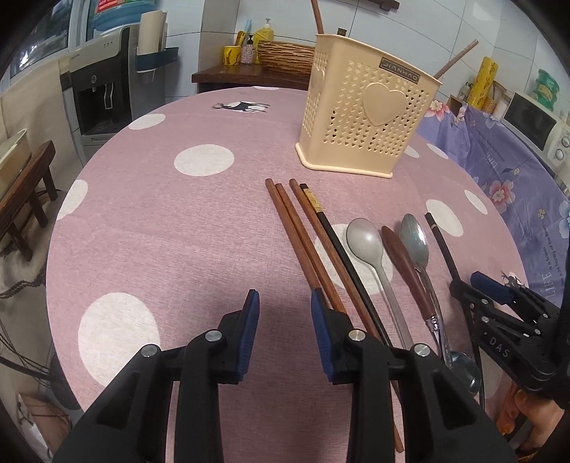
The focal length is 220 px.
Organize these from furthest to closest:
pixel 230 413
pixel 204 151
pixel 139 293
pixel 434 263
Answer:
pixel 204 151 > pixel 434 263 > pixel 139 293 > pixel 230 413

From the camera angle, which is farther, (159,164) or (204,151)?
(204,151)

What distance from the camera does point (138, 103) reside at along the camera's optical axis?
55.9 centimetres

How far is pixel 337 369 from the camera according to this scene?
0.203 feet

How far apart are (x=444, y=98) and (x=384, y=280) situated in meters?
1.440

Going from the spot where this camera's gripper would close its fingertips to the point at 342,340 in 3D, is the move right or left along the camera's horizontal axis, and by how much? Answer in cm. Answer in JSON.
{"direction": "right", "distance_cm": 2.2}

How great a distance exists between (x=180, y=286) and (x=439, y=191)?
1.243 feet

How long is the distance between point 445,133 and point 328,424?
37.37 inches

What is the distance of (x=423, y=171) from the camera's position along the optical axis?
325mm

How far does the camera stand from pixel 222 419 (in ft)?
0.288

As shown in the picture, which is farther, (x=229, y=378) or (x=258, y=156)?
(x=258, y=156)

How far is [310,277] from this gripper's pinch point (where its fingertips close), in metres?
0.030

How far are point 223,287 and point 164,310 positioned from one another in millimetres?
44

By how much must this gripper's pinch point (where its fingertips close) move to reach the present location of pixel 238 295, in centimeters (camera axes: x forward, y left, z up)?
(0.9, 3.1, -0.2)

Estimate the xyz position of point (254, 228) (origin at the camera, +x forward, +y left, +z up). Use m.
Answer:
(0.177, 0.026, 0.008)

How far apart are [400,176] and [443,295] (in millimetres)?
191

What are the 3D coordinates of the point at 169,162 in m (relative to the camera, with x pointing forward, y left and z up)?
(0.217, 0.134, 0.089)

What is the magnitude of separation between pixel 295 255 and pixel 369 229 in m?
0.067

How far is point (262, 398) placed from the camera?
0.101 m

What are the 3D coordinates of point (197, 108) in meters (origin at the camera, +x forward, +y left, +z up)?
(0.332, 0.165, 0.244)

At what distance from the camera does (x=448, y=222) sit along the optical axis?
24.0 cm

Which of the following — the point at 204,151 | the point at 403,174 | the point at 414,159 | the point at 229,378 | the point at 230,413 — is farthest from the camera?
the point at 414,159

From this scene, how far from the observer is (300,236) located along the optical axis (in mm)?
175

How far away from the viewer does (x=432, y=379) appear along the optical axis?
0.161ft

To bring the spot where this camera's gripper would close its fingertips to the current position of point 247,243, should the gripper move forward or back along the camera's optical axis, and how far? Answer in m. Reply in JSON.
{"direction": "forward", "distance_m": 0.036}

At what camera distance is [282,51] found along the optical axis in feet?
1.854

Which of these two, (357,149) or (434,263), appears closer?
(434,263)
